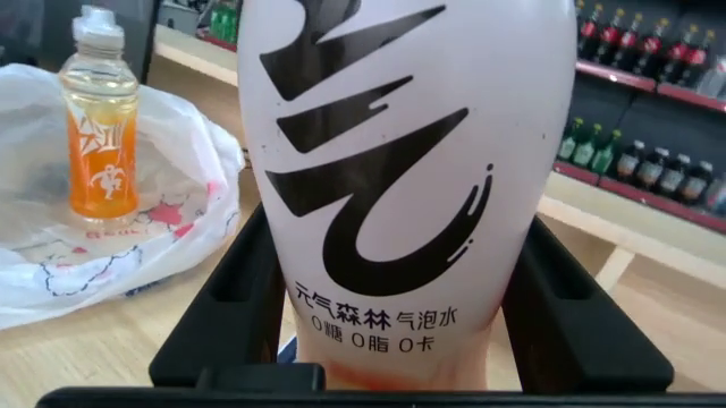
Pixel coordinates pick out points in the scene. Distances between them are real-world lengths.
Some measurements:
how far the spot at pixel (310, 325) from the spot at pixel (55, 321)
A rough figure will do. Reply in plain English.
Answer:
Straight-line distance, the spot at pixel (310, 325) to the spot at pixel (55, 321): 34 cm.
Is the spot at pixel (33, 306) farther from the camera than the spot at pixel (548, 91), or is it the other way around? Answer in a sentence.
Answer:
Comparing the spot at pixel (548, 91) and the spot at pixel (33, 306), the more distant object is the spot at pixel (33, 306).
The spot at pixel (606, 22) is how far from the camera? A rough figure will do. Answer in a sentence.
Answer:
The camera sees the spot at pixel (606, 22) at a depth of 167 cm.
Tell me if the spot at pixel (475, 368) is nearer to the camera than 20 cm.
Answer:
yes
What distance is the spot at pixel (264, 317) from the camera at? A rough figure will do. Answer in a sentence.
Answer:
The z-distance from the camera to the spot at pixel (264, 317) is 8 cm.
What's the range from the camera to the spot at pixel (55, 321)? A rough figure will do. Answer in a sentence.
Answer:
The range from the camera to the spot at pixel (55, 321) is 31 cm.
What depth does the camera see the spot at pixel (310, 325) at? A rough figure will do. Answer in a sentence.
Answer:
The spot at pixel (310, 325) sits 9 cm from the camera.
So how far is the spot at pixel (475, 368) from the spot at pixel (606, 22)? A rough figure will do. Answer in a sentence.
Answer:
The spot at pixel (606, 22) lies at a distance from the spot at pixel (475, 368) of about 211 cm.
